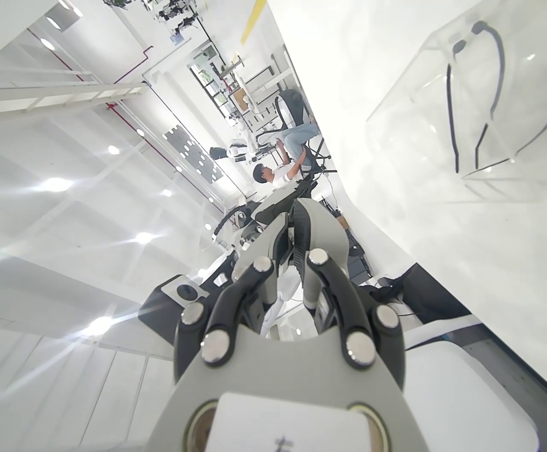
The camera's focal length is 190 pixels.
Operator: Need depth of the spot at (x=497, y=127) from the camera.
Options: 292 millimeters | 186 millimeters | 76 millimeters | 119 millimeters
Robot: 119 millimeters
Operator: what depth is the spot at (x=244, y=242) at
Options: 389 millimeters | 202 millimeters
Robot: 202 millimeters
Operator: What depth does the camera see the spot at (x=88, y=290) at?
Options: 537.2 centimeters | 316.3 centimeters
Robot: 316.3 centimeters
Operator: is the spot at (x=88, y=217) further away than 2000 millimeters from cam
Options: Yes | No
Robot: Yes
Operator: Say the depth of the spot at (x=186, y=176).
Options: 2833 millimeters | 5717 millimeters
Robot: 5717 millimeters
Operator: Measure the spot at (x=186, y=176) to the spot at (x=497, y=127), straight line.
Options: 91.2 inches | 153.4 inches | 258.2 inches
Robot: 258.2 inches
